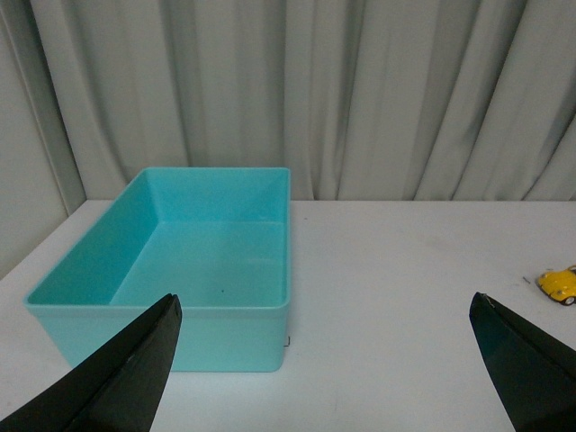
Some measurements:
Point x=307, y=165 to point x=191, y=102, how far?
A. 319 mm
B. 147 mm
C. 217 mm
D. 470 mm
C
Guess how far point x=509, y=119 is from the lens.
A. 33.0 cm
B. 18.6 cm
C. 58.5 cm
C
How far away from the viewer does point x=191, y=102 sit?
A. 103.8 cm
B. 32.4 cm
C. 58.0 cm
C
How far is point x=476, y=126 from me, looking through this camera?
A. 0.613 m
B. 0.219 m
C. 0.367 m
A
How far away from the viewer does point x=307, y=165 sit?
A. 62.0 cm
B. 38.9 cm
A
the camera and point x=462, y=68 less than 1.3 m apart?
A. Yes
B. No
A
